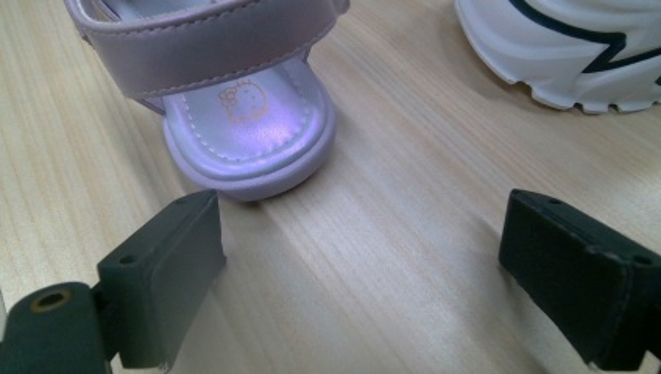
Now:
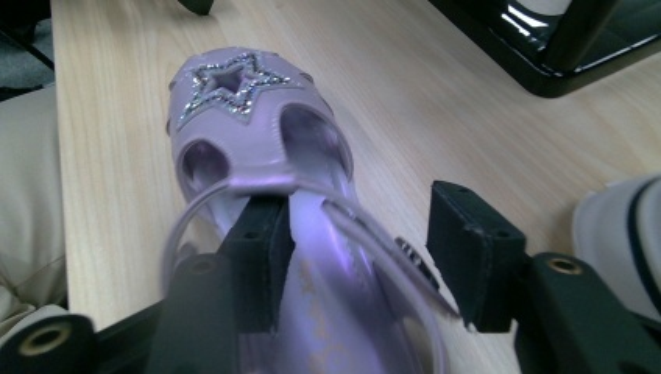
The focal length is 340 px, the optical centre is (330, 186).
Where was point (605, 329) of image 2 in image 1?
on the gripper
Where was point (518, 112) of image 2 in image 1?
out of view
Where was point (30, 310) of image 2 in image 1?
out of view
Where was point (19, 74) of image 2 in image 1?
out of view
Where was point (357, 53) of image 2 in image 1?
out of view
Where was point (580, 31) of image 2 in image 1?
out of view
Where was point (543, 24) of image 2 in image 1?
out of view
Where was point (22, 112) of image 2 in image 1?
out of view
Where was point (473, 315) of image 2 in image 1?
on the gripper
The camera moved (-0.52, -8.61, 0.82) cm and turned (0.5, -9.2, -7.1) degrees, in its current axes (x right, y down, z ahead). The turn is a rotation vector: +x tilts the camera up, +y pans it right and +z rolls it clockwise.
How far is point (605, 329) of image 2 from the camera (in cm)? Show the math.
Match in image 1: it moves with the camera, so can't triangulate
Depth ≈ 5.1 cm
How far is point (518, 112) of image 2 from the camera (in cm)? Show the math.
Match in image 1: out of view, so can't triangulate
Depth ≈ 16.5 cm
